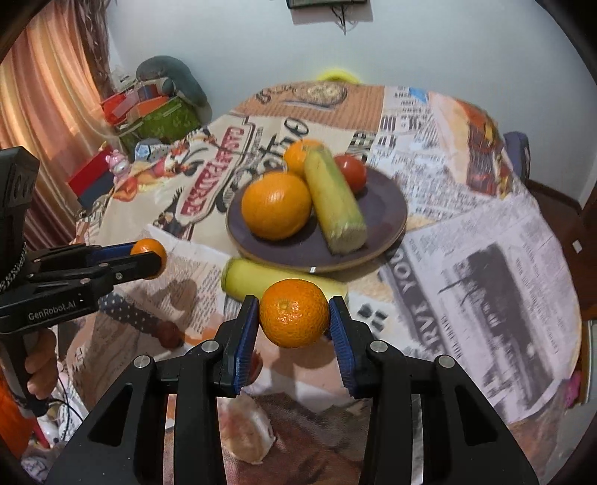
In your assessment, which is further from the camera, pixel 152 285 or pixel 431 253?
pixel 152 285

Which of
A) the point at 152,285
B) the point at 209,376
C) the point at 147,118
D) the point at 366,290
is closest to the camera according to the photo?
the point at 209,376

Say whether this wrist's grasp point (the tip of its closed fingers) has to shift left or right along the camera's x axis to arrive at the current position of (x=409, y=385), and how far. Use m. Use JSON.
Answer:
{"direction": "right", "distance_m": 0.035}

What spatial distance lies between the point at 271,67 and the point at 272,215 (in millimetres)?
1310

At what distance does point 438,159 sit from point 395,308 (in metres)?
0.27

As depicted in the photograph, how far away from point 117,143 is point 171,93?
20.58 inches

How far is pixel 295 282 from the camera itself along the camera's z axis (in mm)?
108

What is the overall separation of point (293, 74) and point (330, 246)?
4.238 feet

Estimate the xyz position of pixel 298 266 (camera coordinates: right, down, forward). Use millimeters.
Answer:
(5, 16, 184)

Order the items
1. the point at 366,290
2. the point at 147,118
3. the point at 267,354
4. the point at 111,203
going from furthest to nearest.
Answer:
the point at 147,118
the point at 111,203
the point at 366,290
the point at 267,354

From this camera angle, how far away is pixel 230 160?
372 mm

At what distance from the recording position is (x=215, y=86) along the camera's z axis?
1188mm

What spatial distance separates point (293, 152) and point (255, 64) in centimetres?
124.4

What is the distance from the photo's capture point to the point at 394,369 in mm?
63

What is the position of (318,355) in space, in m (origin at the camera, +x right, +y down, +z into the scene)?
(0.019, 0.080, 0.158)

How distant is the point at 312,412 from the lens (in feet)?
0.42

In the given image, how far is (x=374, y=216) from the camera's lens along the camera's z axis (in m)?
0.23

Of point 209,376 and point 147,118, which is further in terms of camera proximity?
point 147,118

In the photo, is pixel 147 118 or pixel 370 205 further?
pixel 147 118

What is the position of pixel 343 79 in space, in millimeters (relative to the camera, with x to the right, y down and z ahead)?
(275, -888, 966)

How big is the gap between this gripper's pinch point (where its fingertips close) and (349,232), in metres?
0.08

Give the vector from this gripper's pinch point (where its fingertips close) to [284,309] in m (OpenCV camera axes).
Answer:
(-0.004, -0.010, -0.033)

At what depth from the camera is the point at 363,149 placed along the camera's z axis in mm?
340

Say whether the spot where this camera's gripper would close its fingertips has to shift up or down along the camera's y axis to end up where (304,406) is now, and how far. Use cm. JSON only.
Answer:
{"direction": "down", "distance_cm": 7.4}

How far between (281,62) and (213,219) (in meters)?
1.24

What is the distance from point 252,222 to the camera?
0.20 metres

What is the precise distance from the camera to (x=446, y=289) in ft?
0.56
